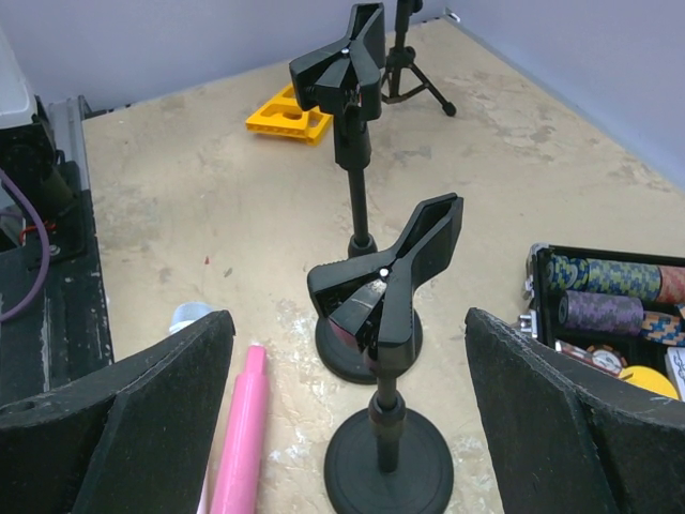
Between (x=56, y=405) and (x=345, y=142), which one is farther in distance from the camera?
(x=345, y=142)

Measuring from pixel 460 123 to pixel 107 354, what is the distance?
566 mm

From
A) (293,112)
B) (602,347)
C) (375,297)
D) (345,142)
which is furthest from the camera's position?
(293,112)

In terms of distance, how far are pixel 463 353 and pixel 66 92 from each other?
0.785 m

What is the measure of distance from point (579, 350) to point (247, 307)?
0.342m

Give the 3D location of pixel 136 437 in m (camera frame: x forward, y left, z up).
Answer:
(0.076, 0.034, -0.030)

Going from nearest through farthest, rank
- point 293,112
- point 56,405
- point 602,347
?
point 56,405 < point 602,347 < point 293,112

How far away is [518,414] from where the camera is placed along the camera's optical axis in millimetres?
106

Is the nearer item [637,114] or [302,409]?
[302,409]

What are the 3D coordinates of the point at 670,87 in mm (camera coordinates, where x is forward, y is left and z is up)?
(588, -424, 219)

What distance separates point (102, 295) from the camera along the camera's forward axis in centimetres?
54.2

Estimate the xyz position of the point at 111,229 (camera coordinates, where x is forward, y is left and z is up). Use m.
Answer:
(0.614, 0.303, 0.036)

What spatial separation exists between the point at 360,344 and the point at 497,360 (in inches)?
2.87

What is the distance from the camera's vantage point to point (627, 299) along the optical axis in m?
0.435

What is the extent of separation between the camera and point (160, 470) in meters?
0.086

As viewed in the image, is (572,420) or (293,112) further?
(293,112)

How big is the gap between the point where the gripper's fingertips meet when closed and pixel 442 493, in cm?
28.6

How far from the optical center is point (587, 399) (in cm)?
7.8

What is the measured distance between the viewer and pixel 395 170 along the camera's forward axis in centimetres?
64.5

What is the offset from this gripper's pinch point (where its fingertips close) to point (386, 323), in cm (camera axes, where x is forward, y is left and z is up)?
(2.7, -1.6, 0.3)

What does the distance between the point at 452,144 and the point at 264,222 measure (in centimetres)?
29.4

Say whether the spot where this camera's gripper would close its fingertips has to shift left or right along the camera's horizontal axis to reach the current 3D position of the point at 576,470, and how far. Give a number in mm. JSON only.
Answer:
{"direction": "right", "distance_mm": 41}

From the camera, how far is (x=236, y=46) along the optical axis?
866 mm

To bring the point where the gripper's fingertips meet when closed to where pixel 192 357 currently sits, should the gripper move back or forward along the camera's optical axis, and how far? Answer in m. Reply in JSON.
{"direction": "back", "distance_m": 0.039}

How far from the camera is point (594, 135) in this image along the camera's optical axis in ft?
2.181

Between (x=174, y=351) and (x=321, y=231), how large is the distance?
0.482 metres

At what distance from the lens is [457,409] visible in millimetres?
427
